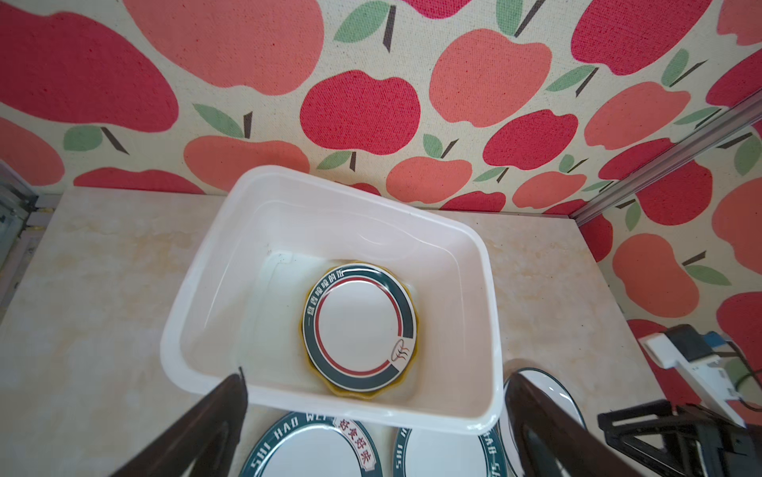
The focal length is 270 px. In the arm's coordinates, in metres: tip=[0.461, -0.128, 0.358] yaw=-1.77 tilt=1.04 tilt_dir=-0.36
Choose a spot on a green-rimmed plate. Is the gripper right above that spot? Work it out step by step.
Green-rimmed plate: pixel (358, 326)
Spot straight below the gripper: (321, 402)
Offset right in the picture ~ 0.065 m
Offset up in the picture ~ 0.100 m
Picture right, in the arm's axes = (cos(yaw), sin(yaw)) = (cos(-1.77), sin(-1.77)) = (-0.198, -0.980)
Picture up, in the arm's axes = (-sin(yaw), cos(yaw)) = (0.980, -0.198)
Move = offset right * picture right + offset up * picture up = 0.065 * (-0.198, -0.980) + 0.100 * (0.980, -0.198) = (0.085, -0.084) m
Goal = tip + move = (0.461, -0.128) + (0.085, -0.084) = (0.546, -0.212) m
Distance to move = sqrt(0.085**2 + (-0.084)**2) = 0.120 m
Lined up (within 0.02 m)? 0.120 >= 0.02, so no
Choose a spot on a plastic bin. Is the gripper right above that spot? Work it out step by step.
Plastic bin: pixel (197, 314)
Spot straight below the gripper: (321, 402)
Offset right in the picture ~ -0.118 m
Offset up in the picture ~ 0.066 m
Picture right, in the arm's axes = (cos(yaw), sin(yaw)) = (cos(-1.77), sin(-1.77)) = (-0.198, -0.980)
Picture up, in the arm's axes = (-sin(yaw), cos(yaw)) = (0.980, -0.198)
Move = offset right * picture right + offset up * picture up = -0.118 * (-0.198, -0.980) + 0.066 * (0.980, -0.198) = (0.088, 0.103) m
Goal = tip + move = (0.461, -0.128) + (0.088, 0.103) = (0.549, -0.025) m
Distance to move = sqrt(0.088**2 + 0.103**2) = 0.135 m
Lined up (within 0.02 m)? 0.135 >= 0.02, so no
